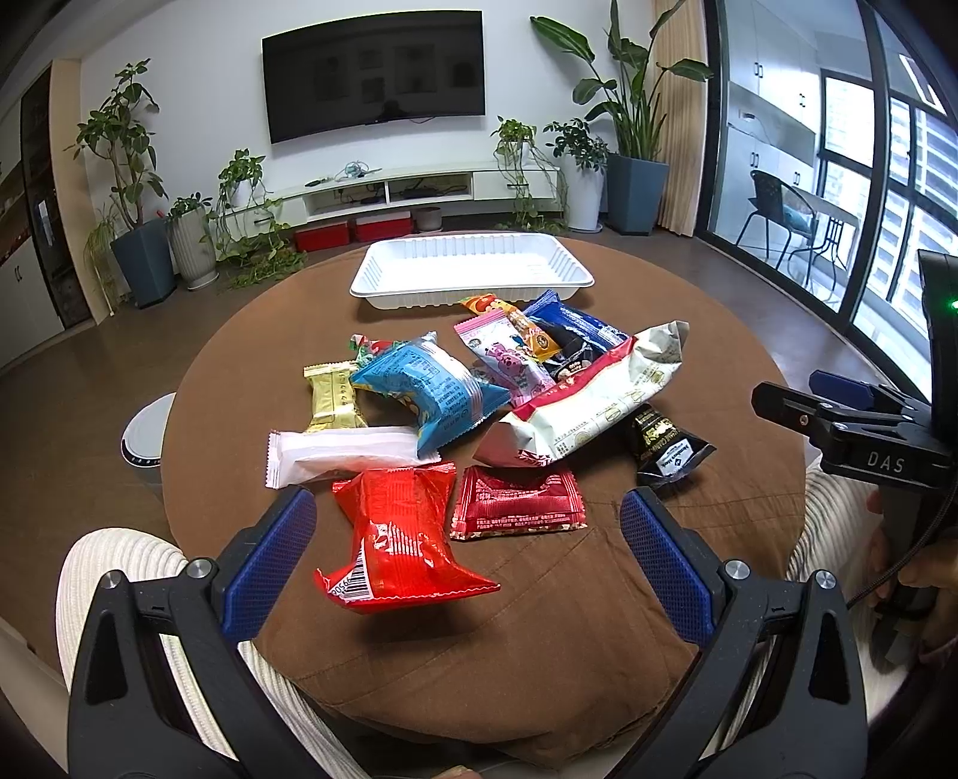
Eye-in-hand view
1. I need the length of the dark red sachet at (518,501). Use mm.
about 82 mm
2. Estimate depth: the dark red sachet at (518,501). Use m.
about 0.217 m
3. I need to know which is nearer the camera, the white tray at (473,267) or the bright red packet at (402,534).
the bright red packet
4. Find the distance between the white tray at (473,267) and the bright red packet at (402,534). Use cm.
about 44.7 cm
